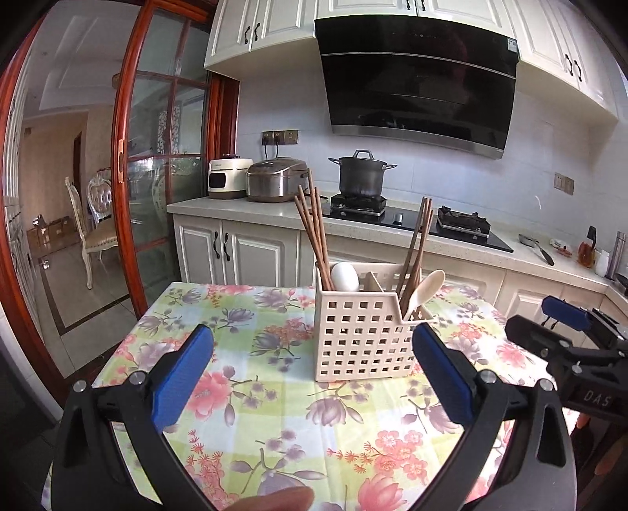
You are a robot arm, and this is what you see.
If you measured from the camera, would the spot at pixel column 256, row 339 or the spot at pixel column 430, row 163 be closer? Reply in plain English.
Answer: The spot at pixel column 256, row 339, I think.
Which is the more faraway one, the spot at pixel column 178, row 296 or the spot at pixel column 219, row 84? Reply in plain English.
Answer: The spot at pixel column 219, row 84 is further away.
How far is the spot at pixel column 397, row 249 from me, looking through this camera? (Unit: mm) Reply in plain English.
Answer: Its depth is about 747 mm.
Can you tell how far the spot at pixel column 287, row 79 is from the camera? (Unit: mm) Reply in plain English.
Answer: Approximately 1212 mm.
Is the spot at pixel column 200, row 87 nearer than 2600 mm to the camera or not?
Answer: yes
